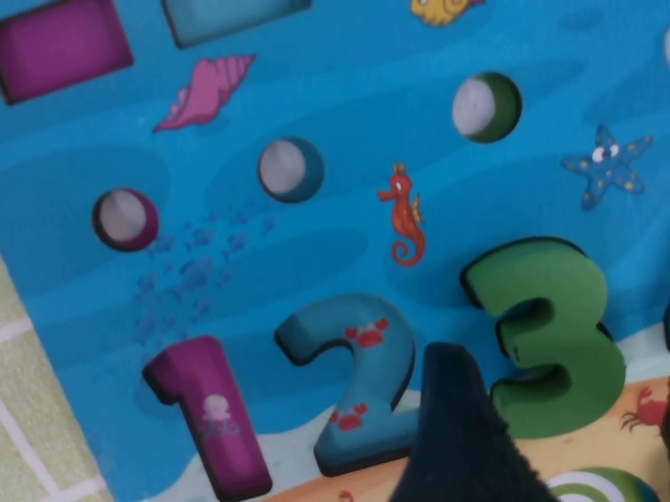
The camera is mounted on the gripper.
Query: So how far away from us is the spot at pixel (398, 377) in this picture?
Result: 13.8 centimetres
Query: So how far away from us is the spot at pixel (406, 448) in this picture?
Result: 14.2 centimetres
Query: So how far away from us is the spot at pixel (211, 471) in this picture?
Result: 14.2 centimetres
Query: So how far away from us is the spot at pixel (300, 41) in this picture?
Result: 11.8 centimetres
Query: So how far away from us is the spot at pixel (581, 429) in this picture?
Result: 14.1 centimetres
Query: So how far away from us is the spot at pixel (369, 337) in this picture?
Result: 13.5 centimetres
